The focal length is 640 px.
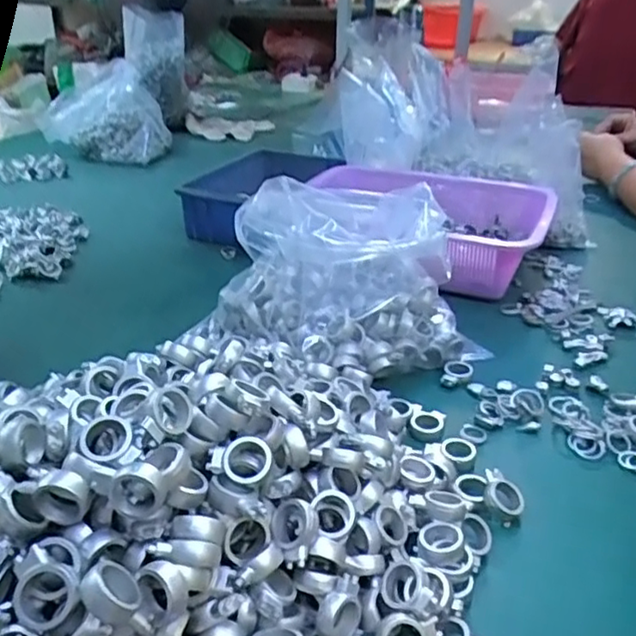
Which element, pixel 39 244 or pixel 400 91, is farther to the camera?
pixel 400 91

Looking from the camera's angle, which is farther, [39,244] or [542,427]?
[39,244]

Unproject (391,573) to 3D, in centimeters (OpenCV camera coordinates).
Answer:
(4.1, 14.2, 35.6)

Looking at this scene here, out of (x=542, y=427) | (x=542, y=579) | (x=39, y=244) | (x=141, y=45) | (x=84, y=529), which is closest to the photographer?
(x=84, y=529)

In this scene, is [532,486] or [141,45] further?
[141,45]

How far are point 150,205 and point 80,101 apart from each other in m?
0.349

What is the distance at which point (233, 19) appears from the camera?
8.711 feet

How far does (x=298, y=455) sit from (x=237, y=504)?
5.7cm

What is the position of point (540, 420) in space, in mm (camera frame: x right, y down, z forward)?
(177, 82, 510)

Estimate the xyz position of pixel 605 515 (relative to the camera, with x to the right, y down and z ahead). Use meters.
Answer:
(0.195, 0.134, 0.433)

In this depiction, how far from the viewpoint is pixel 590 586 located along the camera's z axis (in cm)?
38.3

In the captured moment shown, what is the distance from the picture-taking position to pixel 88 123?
118.1cm

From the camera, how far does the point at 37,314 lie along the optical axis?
2.261ft

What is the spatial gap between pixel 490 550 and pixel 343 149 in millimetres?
732

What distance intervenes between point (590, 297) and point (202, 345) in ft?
1.415

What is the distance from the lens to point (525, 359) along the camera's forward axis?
1.954 feet

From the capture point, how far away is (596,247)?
2.651 ft

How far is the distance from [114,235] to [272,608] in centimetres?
65.1

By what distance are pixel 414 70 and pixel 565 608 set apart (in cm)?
76.8

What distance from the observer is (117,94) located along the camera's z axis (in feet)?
3.750

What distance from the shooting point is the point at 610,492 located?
0.450 meters

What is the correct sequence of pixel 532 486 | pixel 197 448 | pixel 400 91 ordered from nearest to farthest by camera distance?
pixel 197 448 < pixel 532 486 < pixel 400 91

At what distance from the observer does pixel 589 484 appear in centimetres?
45.7
